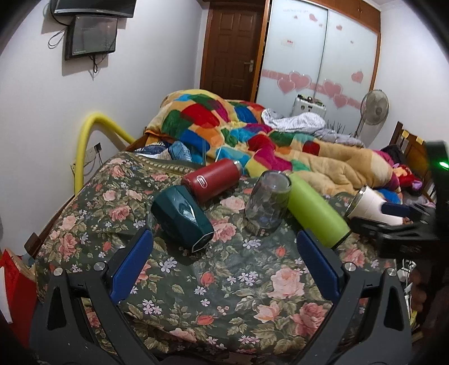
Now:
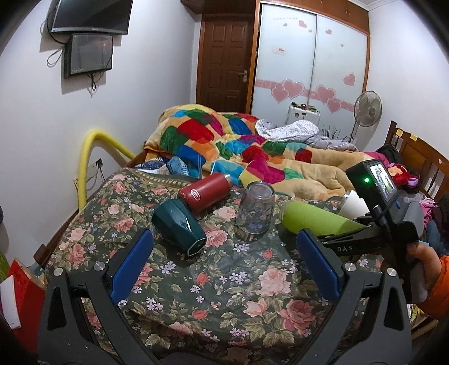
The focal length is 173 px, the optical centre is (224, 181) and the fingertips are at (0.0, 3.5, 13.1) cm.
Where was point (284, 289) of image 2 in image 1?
[297, 291]
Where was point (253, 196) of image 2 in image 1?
[268, 186]
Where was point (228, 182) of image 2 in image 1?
[238, 169]
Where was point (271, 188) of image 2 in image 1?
[288, 178]
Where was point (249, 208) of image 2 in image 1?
[263, 199]
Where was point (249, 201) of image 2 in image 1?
[263, 191]
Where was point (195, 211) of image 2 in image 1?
[200, 200]
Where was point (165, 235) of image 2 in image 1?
[166, 227]
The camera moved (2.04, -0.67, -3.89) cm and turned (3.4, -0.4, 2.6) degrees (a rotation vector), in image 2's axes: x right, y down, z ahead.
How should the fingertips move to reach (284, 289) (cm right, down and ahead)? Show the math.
In image 1: (297, 291)
Lens distortion: too large to triangulate
Estimated depth ≈ 23.2 cm
Right of the camera ≈ 9.7 cm
Down from the camera ≈ 17.8 cm
From the fingertips = (right, down, depth) - fingertips = (9.7, 17.8, 23.2) - (0.0, 3.5, 13.1) = (9.7, 14.3, 10.1) cm
Would the fingertips close on that exact spot? no
